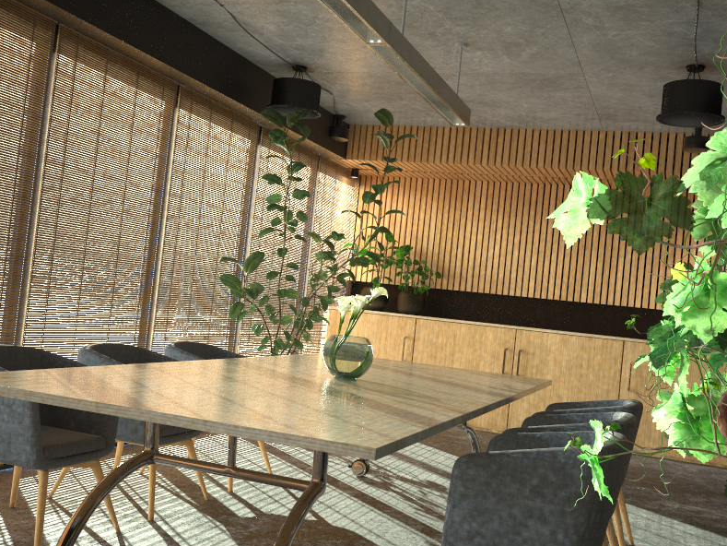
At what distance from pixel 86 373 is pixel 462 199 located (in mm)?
7437

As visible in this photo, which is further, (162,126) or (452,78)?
(452,78)

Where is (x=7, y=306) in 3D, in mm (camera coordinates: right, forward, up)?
(-2404, 5599, -227)

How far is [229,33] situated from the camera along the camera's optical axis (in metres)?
6.88

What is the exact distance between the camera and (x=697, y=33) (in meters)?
5.69

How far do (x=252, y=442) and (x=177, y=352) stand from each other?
6.42ft

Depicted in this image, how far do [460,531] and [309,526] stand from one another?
195 cm

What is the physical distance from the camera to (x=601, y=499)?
10.1ft

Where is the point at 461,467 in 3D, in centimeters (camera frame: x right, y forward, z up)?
(38, 317, -75)

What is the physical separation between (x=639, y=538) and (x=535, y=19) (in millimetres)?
3638

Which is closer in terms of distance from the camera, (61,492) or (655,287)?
(61,492)

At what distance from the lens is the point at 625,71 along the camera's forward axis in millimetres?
6713

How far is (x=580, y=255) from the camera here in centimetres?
994

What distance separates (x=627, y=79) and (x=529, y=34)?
133 centimetres

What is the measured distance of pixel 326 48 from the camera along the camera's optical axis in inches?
275

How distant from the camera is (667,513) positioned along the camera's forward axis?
20.4 ft

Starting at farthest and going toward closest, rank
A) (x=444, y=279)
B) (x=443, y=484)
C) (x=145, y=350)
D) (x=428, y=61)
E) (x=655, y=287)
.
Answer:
(x=444, y=279) > (x=655, y=287) > (x=428, y=61) > (x=443, y=484) > (x=145, y=350)

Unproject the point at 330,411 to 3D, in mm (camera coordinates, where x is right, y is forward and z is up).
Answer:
(-132, 3267, -553)

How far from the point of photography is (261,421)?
284 centimetres

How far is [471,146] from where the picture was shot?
935cm

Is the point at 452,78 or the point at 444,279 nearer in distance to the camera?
the point at 452,78

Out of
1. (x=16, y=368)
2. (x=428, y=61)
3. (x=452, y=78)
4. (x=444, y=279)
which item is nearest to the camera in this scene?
(x=16, y=368)

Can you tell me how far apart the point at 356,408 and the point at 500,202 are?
23.8ft
